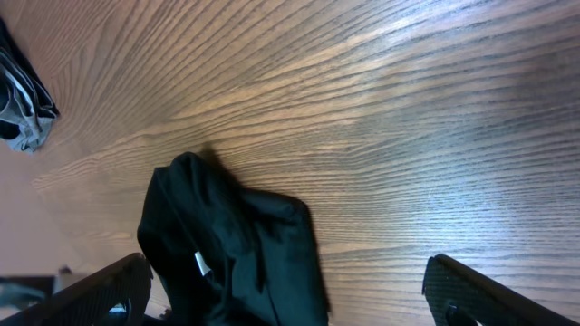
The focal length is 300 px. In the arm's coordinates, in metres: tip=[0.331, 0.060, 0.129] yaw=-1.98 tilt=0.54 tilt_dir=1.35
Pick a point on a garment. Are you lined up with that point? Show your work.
Garment: pixel (238, 225)
Spot straight below the gripper: (393, 124)
Gap right in the image: about -0.115 m
Gap up in the image: about -0.114 m
Image right, in the arm's axes = (cos(yaw), sin(yaw)) = (cos(-1.98), sin(-1.98)) = (-0.398, -0.917)
Image up, in the arm's axes = (-sin(yaw), cos(yaw)) = (0.917, -0.398)
Move = gap right * image right + gap up * image up = -0.115 * (-0.398, -0.917) + (-0.114) * (0.917, -0.398) = (-0.059, 0.151) m
Target = tip + move = (0.331, 0.060) + (-0.059, 0.151) = (0.272, 0.211) m
Length of the move = sqrt((-0.059)^2 + 0.151^2) = 0.162 m
Lined up (within 0.02 m)? 0.162 >= 0.02, so no
